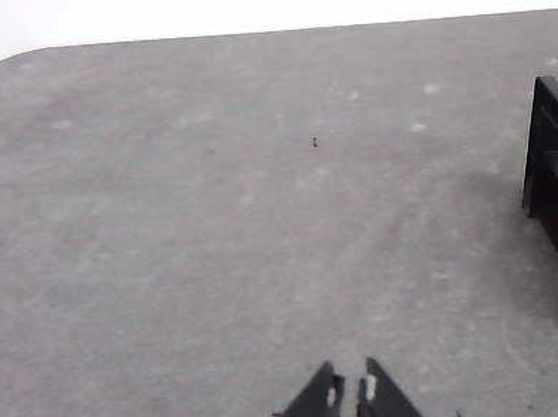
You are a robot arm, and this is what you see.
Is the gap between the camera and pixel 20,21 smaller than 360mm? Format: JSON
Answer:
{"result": false}
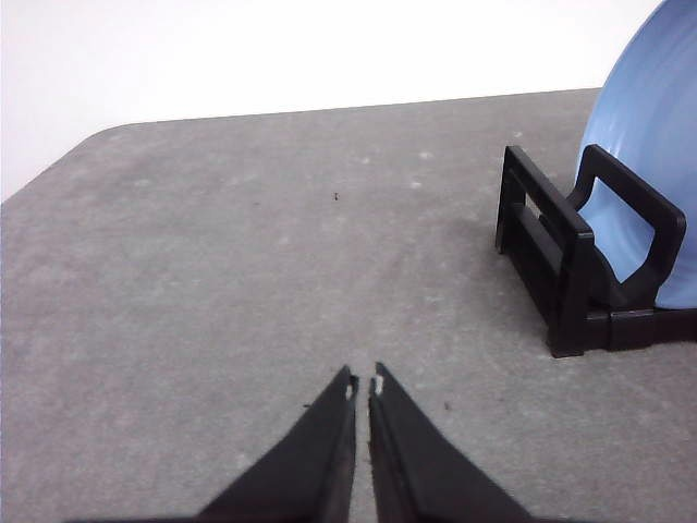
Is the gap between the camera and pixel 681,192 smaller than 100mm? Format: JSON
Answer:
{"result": false}
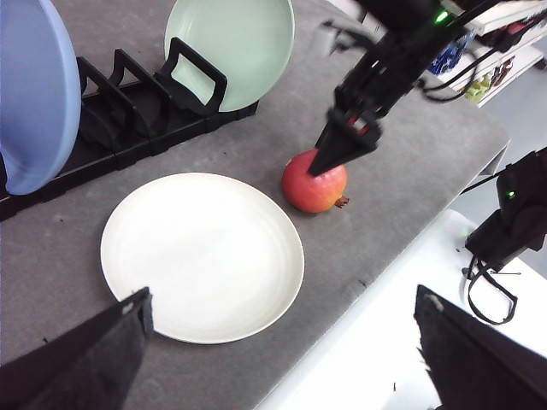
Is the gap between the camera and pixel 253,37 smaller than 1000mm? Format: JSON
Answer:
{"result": true}
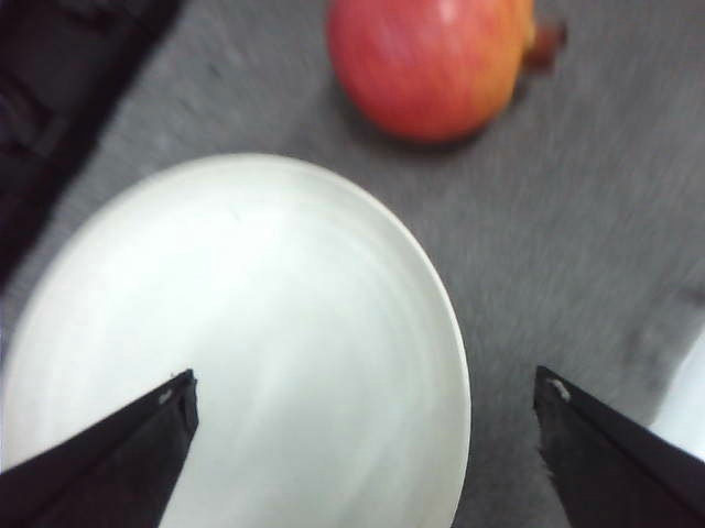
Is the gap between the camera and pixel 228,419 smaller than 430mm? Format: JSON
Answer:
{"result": true}
